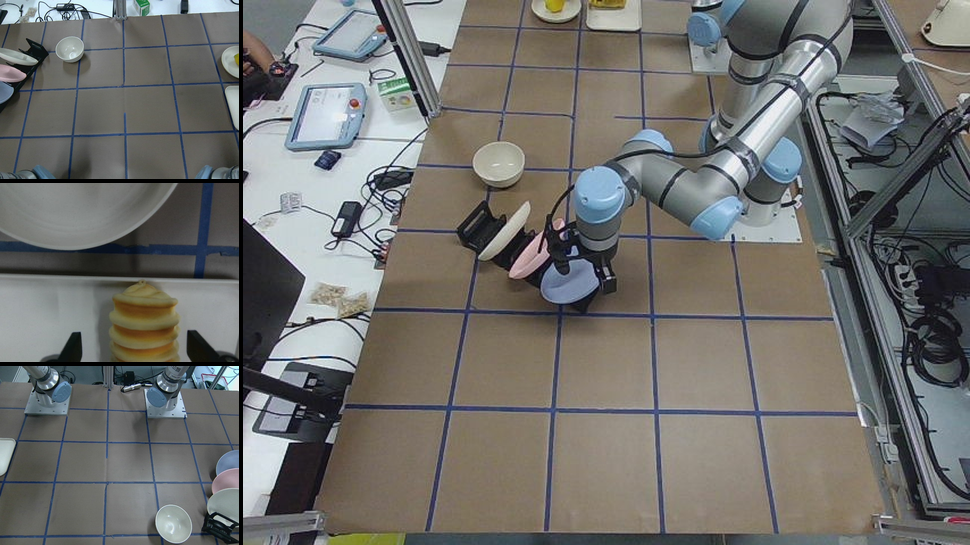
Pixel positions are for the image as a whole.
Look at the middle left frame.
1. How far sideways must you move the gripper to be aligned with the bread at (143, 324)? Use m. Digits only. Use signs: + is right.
0.007
